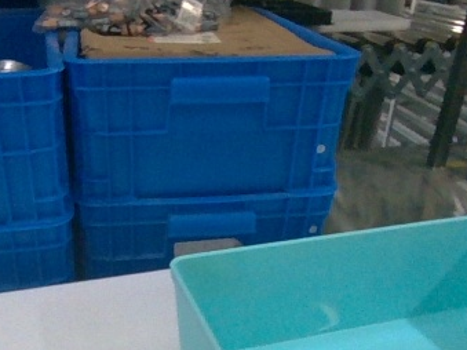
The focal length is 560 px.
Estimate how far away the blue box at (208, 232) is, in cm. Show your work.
Physical size: about 29.6 cm
Endpoints: (82, 240), (321, 226)
Size in pixels = sqrt((321 - 82)^2 + (240 - 226)^2) = 239 px
Distance from the camera = focal length * physical size / size in pixels = 560 * 29.6 / 239 = 69.4 cm
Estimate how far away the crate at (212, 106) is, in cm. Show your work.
Physical size: about 30.4 cm
Endpoints: (72, 113), (344, 100)
Size in pixels = sqrt((344 - 72)^2 + (113 - 100)^2) = 272 px
Distance from the camera = focal length * physical size / size in pixels = 560 * 30.4 / 272 = 62.6 cm
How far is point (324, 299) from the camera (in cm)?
48.5
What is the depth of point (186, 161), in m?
0.630
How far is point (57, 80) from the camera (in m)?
0.529
